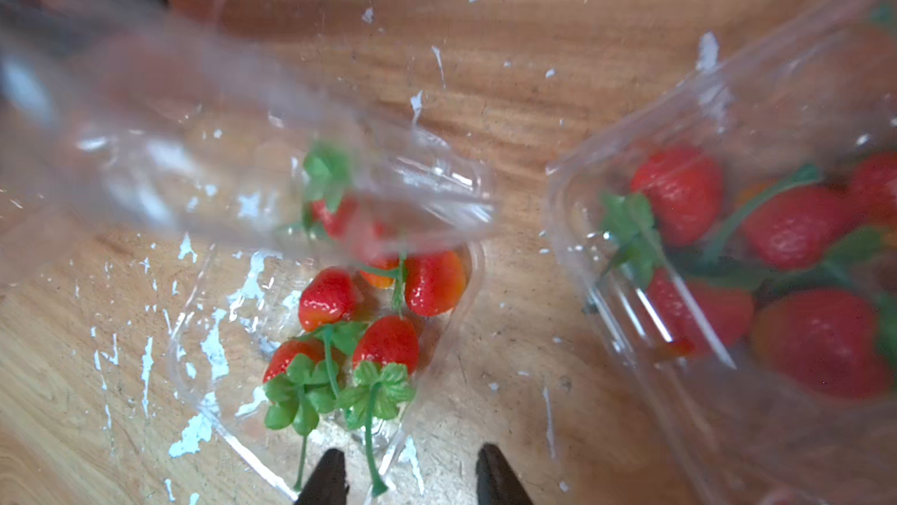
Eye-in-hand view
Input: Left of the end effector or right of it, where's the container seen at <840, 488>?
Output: right
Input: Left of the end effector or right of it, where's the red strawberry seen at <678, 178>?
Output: right
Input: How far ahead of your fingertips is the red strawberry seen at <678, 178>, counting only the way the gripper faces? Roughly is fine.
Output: 6 cm
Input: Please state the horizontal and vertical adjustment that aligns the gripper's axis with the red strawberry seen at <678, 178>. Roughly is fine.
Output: right: 8 cm, then up: 5 cm
